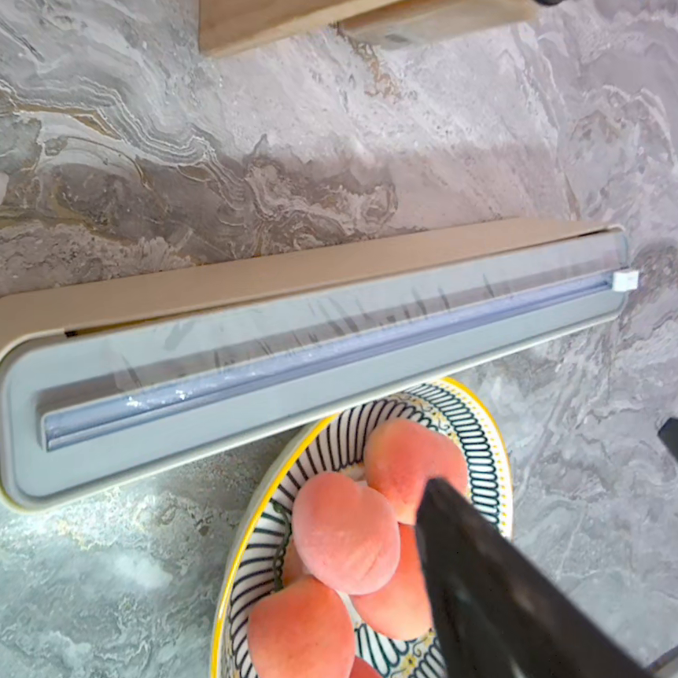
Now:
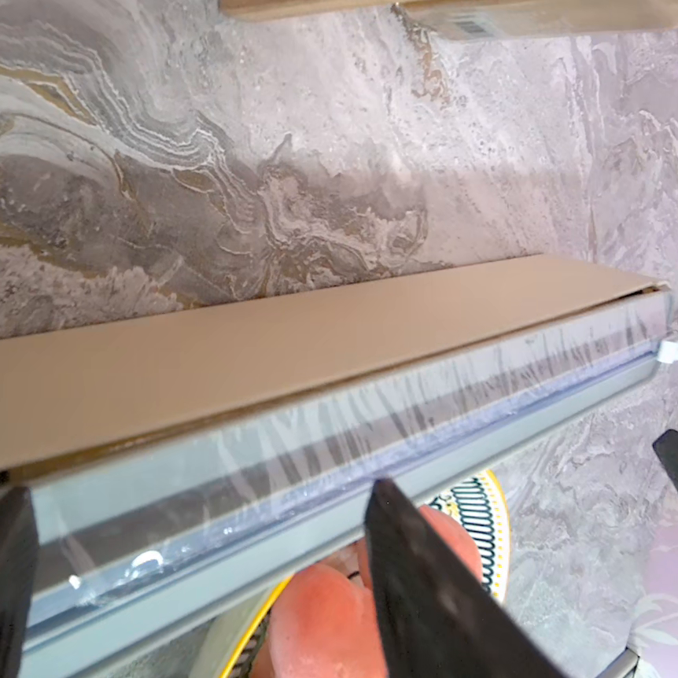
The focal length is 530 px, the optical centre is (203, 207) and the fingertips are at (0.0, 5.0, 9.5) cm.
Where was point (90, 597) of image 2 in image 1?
[136, 404]
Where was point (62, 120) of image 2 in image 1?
[98, 138]
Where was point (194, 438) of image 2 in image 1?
[195, 318]
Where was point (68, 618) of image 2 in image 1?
[121, 417]
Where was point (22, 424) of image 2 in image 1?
[86, 312]
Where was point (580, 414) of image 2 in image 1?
[557, 344]
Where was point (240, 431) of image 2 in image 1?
[226, 317]
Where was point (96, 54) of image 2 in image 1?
[117, 92]
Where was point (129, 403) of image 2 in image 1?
[153, 306]
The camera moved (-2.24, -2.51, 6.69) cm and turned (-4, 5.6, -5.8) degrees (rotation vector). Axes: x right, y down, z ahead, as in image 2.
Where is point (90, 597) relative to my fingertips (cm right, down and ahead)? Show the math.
Same point in image 1: (136, 404)
Lens distortion: small
Without the rotation = (136, 404) rotated by (4, -5.6, 5.8) degrees = (67, 356)
Parallax in y = 356 - 597 = -241 px
Pixels from centre = 356 - 207 = 149 px
Depth = (focal length * move down - pixels from centre * move ahead) / parallax = (530 * (-2.51) - 149 * 6.69) / (-241) = (-1330.3 - 996.81) / (-241) = -2327.11 / (-241) = 9.7 cm
Right of the camera: about -2.1 cm
Down from the camera: about 6.7 cm
From the fingertips = (right, down, depth) - fingertips = (-2.1, 6.7, 9.7) - (0.0, 5.0, 9.5) = (-2.1, 1.7, 0.2) cm
Would the fingertips close on that exact spot? maybe
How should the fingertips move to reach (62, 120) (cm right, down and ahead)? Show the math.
Same point in image 1: (98, 138)
Lens distortion: small
Without the rotation = (98, 138) rotated by (4, -5.6, 5.8) degrees = (51, 84)
Parallax in y = 84 - 120 = -36 px
Pixels from centre = 84 - 207 = -123 px
Depth = (focal length * move down - pixels from centre * move ahead) / parallax = (530 * (-2.51) - (-123) * 6.69) / (-36) = (-1330.3 - (-822.87)) / (-36) = -507.43 / (-36) = 14.1 cm
Right of the camera = (x - centre x) * depth / focal length = (62 - 203) * 14.1 / 530 = -3.8 cm
Down from the camera = (y - centre y) * depth / focal length = (120 - 207) * 14.1 / 530 = -2.3 cm
From the fingertips = (right, down, depth) - fingertips = (-3.8, -2.3, 14.1) - (0.0, 5.0, 9.5) = (-3.8, -7.3, 4.6) cm
Would the fingertips close on that exact spot? no
